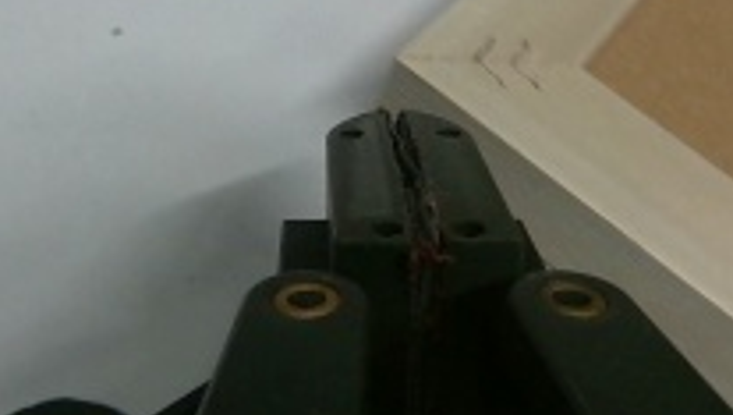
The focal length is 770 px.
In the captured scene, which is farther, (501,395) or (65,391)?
(65,391)

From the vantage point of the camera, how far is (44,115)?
123 mm

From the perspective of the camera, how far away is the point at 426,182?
90 millimetres

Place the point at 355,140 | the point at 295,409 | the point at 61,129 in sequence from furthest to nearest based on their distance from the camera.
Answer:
the point at 61,129, the point at 355,140, the point at 295,409

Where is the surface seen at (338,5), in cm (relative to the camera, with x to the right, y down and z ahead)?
(-0.6, -4.0, 14.8)

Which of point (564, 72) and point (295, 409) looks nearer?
point (295, 409)

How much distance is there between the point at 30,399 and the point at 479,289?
6.5 centimetres

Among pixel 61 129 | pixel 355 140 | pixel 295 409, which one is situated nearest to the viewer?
pixel 295 409

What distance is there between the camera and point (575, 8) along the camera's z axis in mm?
138

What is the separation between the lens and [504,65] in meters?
0.128

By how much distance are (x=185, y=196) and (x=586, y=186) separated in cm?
6.3

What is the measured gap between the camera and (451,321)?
3.17 inches

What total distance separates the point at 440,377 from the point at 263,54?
0.078 metres

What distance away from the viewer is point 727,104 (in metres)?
0.157

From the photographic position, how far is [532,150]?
0.119 m

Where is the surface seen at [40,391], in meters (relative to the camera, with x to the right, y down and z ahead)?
(-0.045, 0.025, 0.105)

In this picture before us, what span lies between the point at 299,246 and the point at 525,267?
0.085 feet

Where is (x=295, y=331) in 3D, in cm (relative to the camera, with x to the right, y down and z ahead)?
(-0.6, 1.1, 7.0)

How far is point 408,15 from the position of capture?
15.1 centimetres

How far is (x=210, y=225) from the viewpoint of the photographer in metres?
0.122

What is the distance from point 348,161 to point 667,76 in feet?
0.294

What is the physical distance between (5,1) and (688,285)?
12.3 cm
